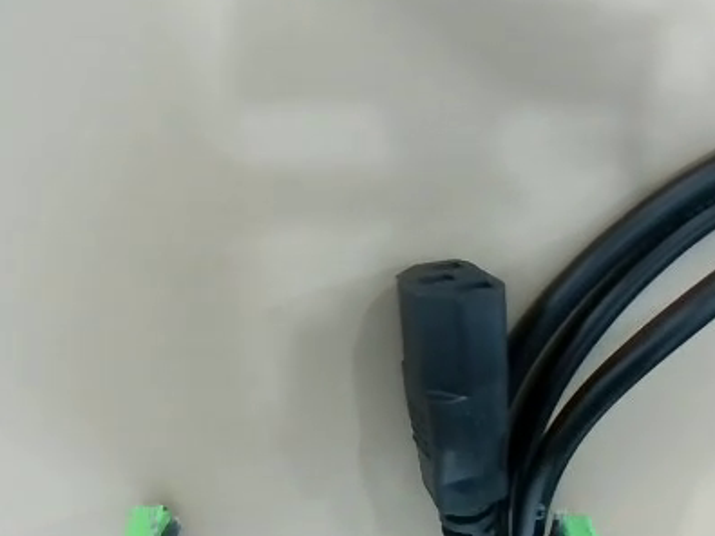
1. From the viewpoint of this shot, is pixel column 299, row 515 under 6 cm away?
Nope
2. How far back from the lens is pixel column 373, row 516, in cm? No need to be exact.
About 14 cm from the camera.
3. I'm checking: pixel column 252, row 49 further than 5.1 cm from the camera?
Yep
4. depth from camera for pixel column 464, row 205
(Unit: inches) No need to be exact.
5 in, roughly.
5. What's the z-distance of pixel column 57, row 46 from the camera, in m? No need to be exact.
Estimated at 0.11 m.
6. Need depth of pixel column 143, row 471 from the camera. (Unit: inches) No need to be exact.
Roughly 5 in from the viewpoint.
